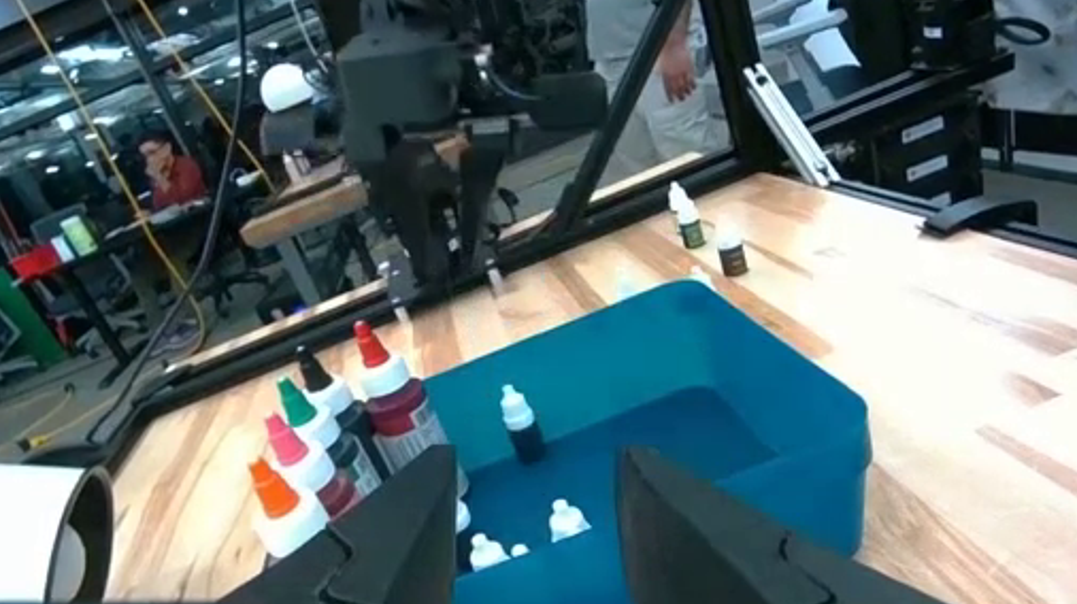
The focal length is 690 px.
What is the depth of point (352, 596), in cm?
6.1
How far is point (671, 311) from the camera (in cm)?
41.2
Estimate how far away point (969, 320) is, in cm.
38.2
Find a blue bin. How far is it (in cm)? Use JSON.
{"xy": [665, 373], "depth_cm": 42.7}
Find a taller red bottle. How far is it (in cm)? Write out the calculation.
Location: (409, 428)
Edges: (369, 400), (415, 378)
Size in the image = √((415 − 369)² + (400 − 378)²) = 51 px
Real size ≈ 2.6 cm
Depth = focal length × real size / size in the image = 690 × 2.6 / 51 = 35.2 cm
